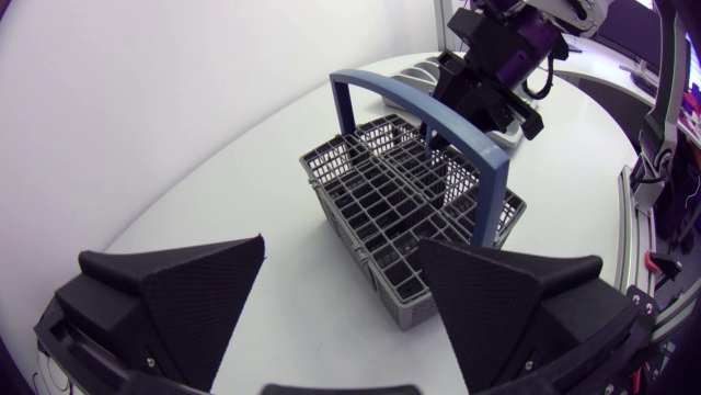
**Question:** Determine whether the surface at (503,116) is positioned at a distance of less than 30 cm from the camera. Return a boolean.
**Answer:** true

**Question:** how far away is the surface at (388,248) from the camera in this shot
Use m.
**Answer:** Somewhere near 0.190 m.

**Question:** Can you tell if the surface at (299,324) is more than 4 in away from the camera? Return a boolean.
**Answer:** true

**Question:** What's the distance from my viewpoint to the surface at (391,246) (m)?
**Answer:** Approximately 0.189 m.

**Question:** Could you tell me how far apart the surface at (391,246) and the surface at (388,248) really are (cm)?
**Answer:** They're about 0.3 cm apart.

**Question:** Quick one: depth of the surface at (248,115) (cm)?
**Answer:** Estimated at 66.9 cm.

